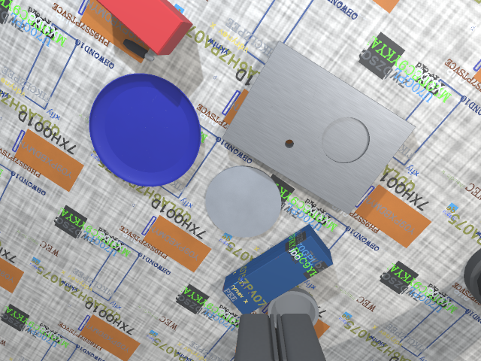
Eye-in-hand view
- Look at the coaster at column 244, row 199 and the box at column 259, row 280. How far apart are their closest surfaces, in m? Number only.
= 0.025
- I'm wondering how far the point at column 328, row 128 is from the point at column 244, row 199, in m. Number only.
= 0.136
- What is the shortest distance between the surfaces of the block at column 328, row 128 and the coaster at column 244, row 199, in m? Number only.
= 0.014
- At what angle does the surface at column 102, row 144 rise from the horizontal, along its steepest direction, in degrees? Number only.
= 22
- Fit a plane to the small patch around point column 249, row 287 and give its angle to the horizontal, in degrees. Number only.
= 0
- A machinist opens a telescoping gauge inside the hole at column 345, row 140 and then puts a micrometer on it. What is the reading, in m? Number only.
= 0.054
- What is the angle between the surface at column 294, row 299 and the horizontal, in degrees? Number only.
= 0
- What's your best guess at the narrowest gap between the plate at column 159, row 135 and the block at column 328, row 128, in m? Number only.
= 0.026
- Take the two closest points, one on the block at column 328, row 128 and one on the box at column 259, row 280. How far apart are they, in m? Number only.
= 0.043
